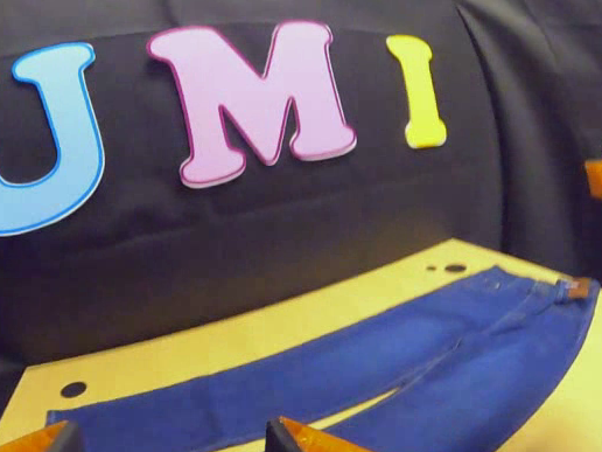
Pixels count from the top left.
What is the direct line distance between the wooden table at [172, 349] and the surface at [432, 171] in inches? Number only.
30.0
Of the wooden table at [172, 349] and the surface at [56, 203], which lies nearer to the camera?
surface at [56, 203]
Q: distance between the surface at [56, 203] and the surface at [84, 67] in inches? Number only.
10.1
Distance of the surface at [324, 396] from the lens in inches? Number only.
17.7
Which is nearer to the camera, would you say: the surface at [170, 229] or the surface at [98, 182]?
surface at [98, 182]
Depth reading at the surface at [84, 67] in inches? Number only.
18.2
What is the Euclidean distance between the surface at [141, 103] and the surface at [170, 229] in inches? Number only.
9.8
